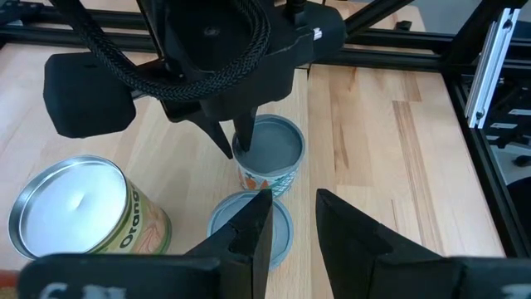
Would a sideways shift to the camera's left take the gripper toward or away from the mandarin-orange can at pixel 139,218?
toward
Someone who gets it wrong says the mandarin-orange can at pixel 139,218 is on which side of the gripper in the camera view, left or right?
right
